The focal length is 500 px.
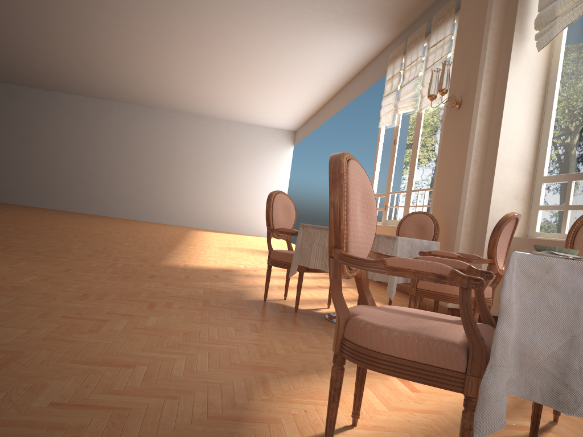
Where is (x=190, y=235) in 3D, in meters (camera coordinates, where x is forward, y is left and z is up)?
(12.74, 2.55, -0.27)

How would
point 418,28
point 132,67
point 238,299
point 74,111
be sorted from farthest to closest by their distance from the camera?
point 74,111 > point 132,67 > point 418,28 > point 238,299

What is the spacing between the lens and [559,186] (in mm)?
3865

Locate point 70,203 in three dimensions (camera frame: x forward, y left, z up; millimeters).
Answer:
(17426, 7615, 713)

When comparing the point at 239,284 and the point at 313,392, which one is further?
the point at 239,284

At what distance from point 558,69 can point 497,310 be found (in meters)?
2.02

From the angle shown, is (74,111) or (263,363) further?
(74,111)

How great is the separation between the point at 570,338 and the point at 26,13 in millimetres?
11371

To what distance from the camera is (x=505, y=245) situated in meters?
3.31

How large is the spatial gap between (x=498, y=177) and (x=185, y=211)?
14.9m

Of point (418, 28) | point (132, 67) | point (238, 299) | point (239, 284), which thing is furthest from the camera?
point (132, 67)

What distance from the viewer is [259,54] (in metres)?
10.4

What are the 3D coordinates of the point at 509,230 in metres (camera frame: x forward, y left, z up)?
(3.27, -1.41, -0.04)

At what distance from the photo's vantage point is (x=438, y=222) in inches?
184

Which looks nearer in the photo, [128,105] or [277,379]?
[277,379]

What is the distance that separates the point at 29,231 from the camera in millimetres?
7570

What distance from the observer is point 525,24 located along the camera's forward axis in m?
4.14

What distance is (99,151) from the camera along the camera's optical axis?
17525 millimetres

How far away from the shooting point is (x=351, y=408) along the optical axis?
6.33ft

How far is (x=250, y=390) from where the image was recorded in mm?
1979

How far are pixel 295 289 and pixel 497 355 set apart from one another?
4.08 meters

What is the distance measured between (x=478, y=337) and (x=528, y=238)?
326 cm

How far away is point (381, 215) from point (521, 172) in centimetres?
367
